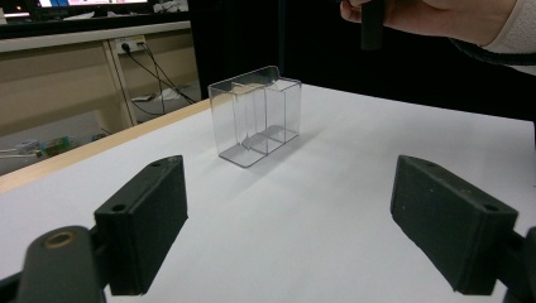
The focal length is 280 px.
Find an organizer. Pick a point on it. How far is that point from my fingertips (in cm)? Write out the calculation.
Where the fingertips would meet: at (291, 169), depth ≈ 11.4 cm
Organizer: at (255, 99), depth ≈ 33.3 cm
Ahead = object depth - fingertip depth = 33.3 - 11.4 = 21.9 cm
Right of the fingertips ≈ -2.4 cm
Down from the fingertips ≈ -7.1 cm
Total distance = √(ahead² + right² + down²) = √(21.9² + (-2.4)² + (-7.1)²) = 23.1 cm
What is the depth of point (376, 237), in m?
0.260
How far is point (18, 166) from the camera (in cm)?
163.4
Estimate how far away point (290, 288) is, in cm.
21.7
